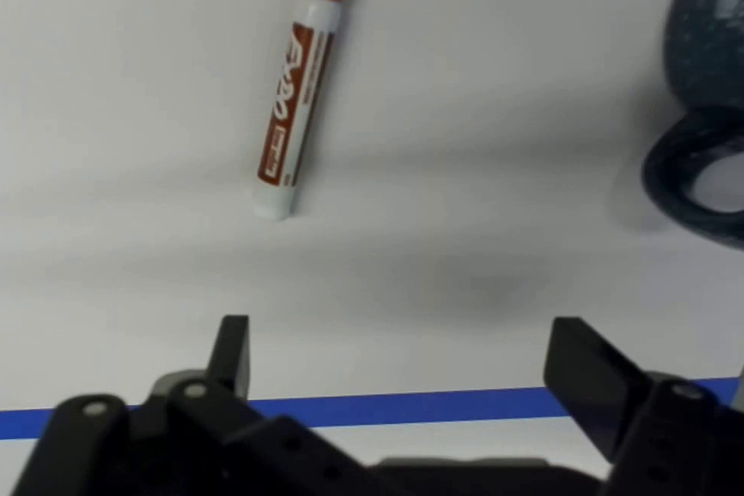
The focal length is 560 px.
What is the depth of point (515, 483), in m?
0.09
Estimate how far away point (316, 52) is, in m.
0.22
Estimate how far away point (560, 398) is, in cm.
15.2
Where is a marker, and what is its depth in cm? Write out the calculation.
Pixel: (304, 82)
Edges: (275, 100), (312, 110)
Size in the image = sqrt((312 - 275)^2 + (110 - 100)^2) = 38 px
Actual size ≈ 1.6 cm
Distance = focal length * actual size / size in the image = 560 * 1.6 / 38 = 23.6 cm
